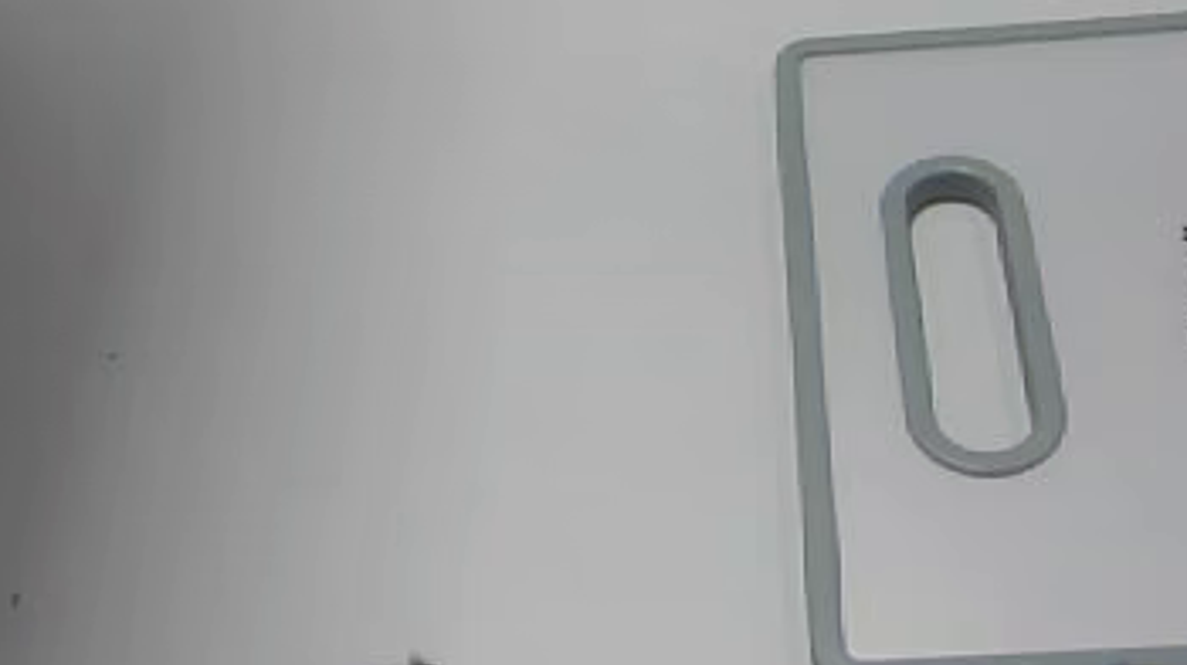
**Question:** Do you think the grey handle is narrow enough for the gripper fingers if they open to 59 mm?
**Answer:** yes

**Question:** With the gripper camera fixed, should the grey handle be shifted right or left to centre it horizontally?
**Answer:** left

